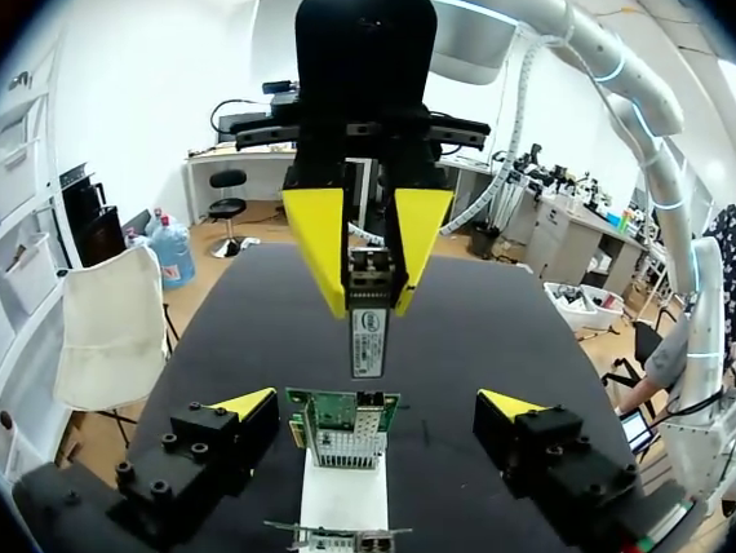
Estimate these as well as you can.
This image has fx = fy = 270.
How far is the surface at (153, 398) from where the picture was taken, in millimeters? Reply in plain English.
The camera sees the surface at (153, 398) at a depth of 240 millimeters.

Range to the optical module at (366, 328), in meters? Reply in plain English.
From where the picture was taken, the optical module at (366, 328) is about 0.129 meters away.

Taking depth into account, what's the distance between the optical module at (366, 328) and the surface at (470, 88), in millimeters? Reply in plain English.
The 3D distance between the optical module at (366, 328) and the surface at (470, 88) comes to 3051 millimeters.

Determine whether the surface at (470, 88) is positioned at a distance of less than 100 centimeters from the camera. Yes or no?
No.

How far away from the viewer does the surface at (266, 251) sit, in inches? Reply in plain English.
The camera sees the surface at (266, 251) at a depth of 21.9 inches.

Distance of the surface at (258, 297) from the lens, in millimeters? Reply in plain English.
Along the camera's viewing axis, the surface at (258, 297) is 430 millimeters out.

